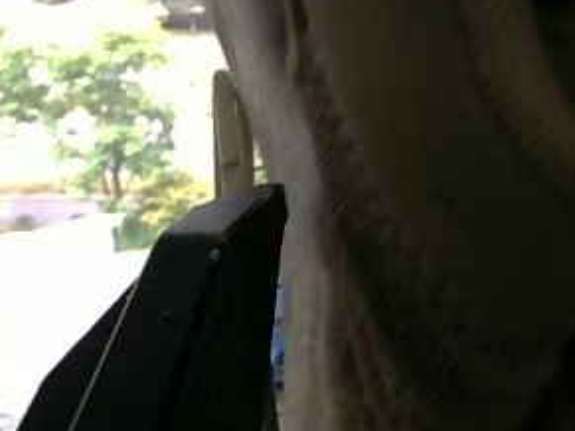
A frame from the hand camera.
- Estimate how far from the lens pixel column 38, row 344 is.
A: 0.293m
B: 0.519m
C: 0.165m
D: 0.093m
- B
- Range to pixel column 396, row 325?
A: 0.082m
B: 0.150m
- A
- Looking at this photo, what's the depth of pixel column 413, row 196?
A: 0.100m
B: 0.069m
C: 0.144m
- B
